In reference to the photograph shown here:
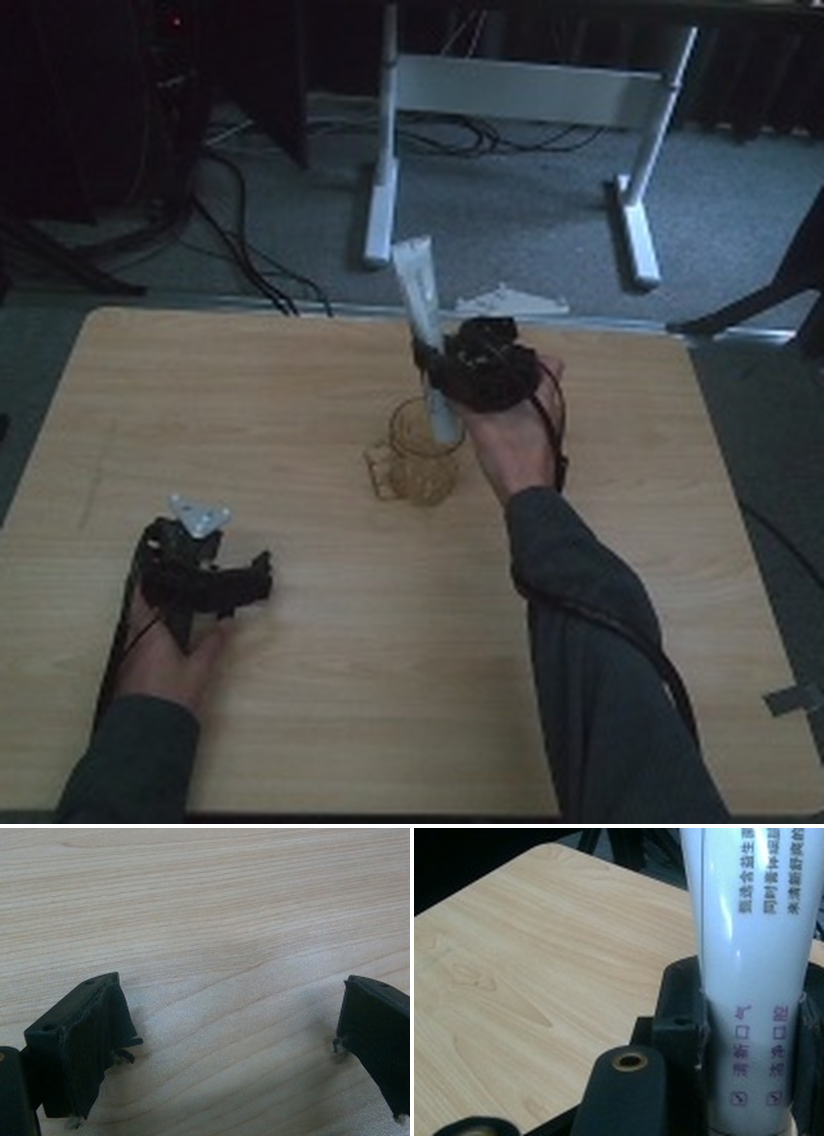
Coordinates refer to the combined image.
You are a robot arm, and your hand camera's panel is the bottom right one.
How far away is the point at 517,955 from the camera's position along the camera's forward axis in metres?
0.426

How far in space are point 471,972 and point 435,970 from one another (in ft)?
0.119

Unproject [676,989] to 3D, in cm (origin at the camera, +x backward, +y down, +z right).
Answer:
(-8.8, 0.2, 1.2)

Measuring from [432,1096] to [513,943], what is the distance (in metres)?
0.159

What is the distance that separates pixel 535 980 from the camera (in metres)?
0.398

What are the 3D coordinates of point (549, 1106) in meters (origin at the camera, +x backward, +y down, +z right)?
(-0.309, 0.084, -0.045)

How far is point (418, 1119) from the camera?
0.327 metres

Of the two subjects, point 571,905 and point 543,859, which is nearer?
point 571,905

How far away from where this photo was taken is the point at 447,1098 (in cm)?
33.4

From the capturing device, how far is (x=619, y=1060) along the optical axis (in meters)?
0.074

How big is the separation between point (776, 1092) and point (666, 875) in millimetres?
1481

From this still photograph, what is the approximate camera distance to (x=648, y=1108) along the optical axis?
62 millimetres

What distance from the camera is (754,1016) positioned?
7.9 cm

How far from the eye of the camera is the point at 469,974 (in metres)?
0.421

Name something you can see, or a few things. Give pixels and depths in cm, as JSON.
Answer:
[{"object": "tube", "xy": [760, 855], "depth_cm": 6.8}]

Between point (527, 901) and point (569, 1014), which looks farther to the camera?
point (527, 901)

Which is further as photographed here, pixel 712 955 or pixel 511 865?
pixel 511 865
